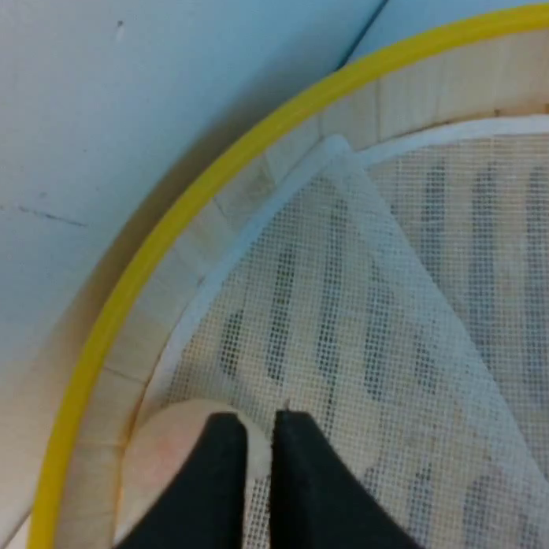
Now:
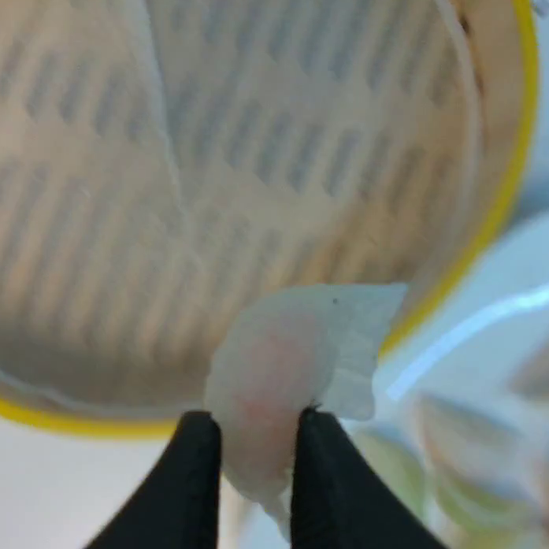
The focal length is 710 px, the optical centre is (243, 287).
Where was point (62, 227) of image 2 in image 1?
out of view
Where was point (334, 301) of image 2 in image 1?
moved
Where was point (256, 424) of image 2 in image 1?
moved
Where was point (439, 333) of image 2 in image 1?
out of view
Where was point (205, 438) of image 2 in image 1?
on the gripper
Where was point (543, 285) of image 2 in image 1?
out of view
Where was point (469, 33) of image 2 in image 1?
out of view
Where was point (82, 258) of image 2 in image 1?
out of view
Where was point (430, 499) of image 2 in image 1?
out of view
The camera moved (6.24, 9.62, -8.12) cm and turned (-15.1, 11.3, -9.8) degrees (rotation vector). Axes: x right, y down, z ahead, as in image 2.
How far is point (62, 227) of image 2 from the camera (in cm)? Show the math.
Same point in image 1: out of view, so can't triangulate
Depth ≈ 27.3 cm
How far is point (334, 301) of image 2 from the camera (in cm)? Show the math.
Same point in image 1: it moved, so can't triangulate
Depth ≈ 12.7 cm
